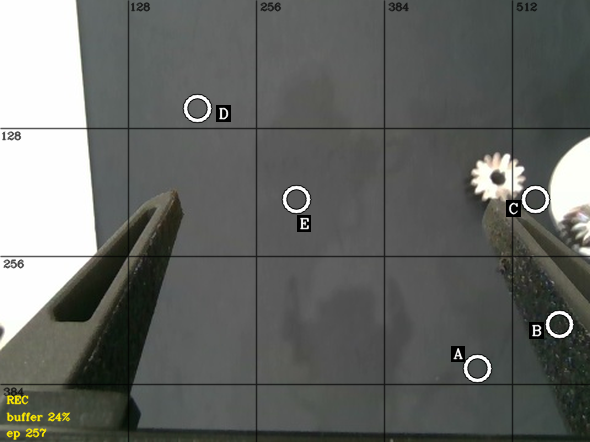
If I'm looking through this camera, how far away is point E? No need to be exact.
~0.45 metres.
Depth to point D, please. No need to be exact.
~0.48 metres.
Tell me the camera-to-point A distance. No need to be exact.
~0.41 metres.
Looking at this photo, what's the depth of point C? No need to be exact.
~0.42 metres.
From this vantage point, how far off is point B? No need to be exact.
~0.09 metres.
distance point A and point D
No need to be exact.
~0.43 metres.
